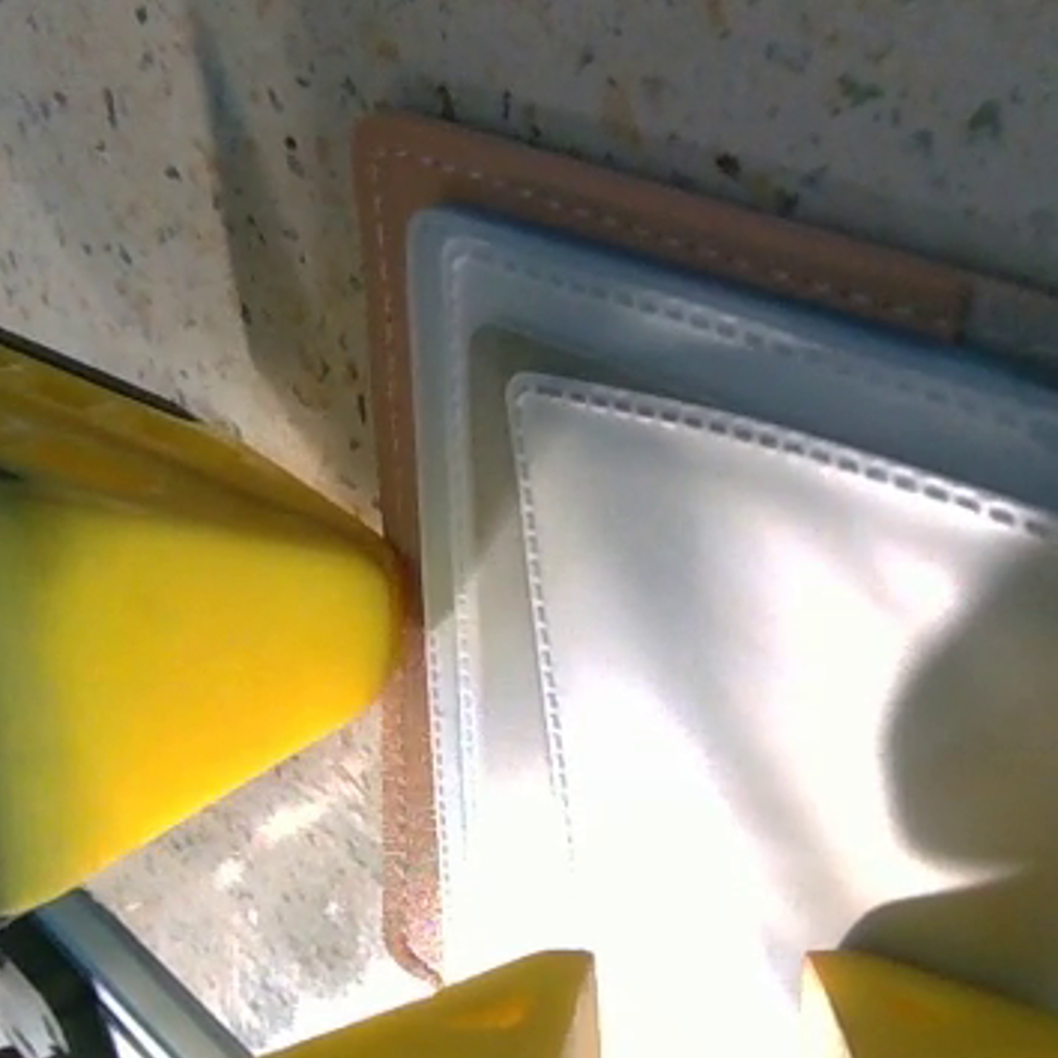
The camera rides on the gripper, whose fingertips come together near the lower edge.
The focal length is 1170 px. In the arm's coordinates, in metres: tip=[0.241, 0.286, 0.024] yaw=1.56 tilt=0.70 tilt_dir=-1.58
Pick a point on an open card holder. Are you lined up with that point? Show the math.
Open card holder: at (862, 596)
Going straight down, the gripper lands at: (768, 947)
Gap right in the image ≈ 0.008 m
Gap up in the image ≈ 0.037 m
Image right, in the arm's axes = (cos(yaw), sin(yaw)) = (cos(1.56), sin(1.56)) = (0.011, 1.000)
Image up, in the arm's axes = (-sin(yaw), cos(yaw)) = (-1.000, 0.011)
Move = gap right × image right + gap up × image up = 0.008 × (0.011, 1.000) + 0.037 × (-1.000, 0.011) = (-0.037, 0.008) m
New position = tip + move = (0.241, 0.286) + (-0.037, 0.008) = (0.204, 0.294) m
Distance to move = √((-0.037)² + 0.008²) = 0.038 m
Lined up (within 0.02 m)? 0.038 ≥ 0.02, so no
